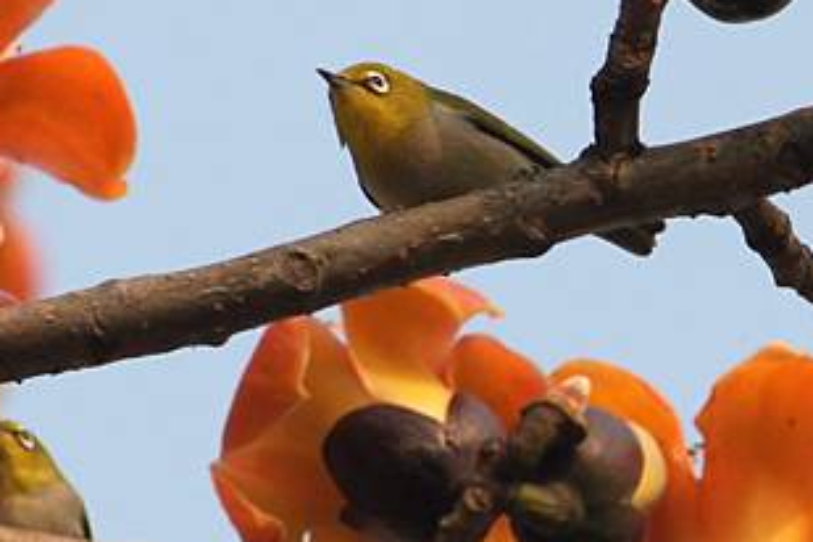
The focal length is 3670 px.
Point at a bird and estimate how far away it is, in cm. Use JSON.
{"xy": [435, 143], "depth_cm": 101.2}
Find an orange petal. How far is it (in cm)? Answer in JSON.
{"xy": [774, 469], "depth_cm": 118.3}
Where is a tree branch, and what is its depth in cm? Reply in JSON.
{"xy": [801, 264], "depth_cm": 98.9}
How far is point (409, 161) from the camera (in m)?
1.020
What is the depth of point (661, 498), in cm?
118.2
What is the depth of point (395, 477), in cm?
113.8
